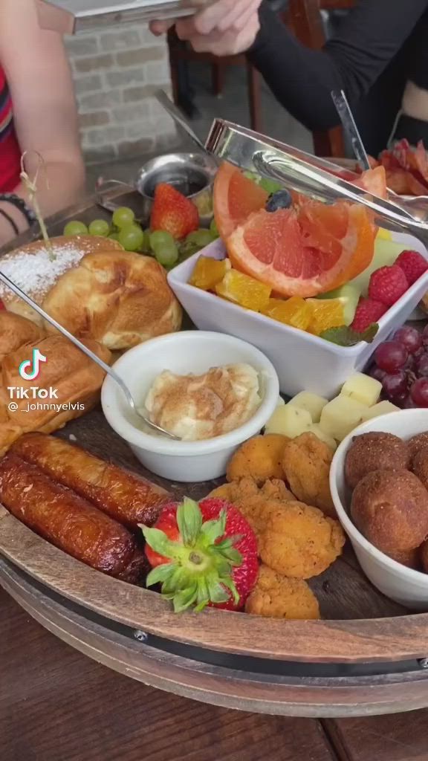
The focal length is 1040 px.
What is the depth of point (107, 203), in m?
0.748
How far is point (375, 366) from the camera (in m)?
0.601
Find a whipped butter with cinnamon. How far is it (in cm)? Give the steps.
Pixel: (204, 402)
Opposite edges: (148, 411), (258, 391)
Size in pixels = sqrt((258 - 148)^2 + (411 - 391)^2) = 112 px
True size ≈ 6.1 cm
Depth = focal length * true size / size in pixels = 1040 * 6.1 / 112 = 56.6 cm
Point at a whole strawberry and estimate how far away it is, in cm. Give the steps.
Pixel: (202, 556)
Opposite edges: (160, 514), (246, 598)
Size in pixels = sqrt((246 - 160)^2 + (598 - 514)^2) = 120 px
True size ≈ 5.4 cm
Depth = focal length * true size / size in pixels = 1040 * 5.4 / 120 = 46.8 cm
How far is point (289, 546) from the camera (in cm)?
48.8
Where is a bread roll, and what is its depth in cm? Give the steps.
Pixel: (114, 299)
Opposite edges: (46, 296), (178, 304)
Size in pixels = sqrt((178 - 46)^2 + (304 - 296)^2) = 132 px
True size ≈ 7.8 cm
Depth = focal length * true size / size in pixels = 1040 * 7.8 / 132 = 61.5 cm
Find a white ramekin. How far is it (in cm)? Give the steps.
Pixel: (185, 362)
Opposite edges: (127, 441), (258, 350)
Size in pixels = sqrt((258 - 127)^2 + (441 - 350)^2) = 160 px
True size ≈ 8.7 cm
Depth = focal length * true size / size in pixels = 1040 * 8.7 / 160 = 56.5 cm
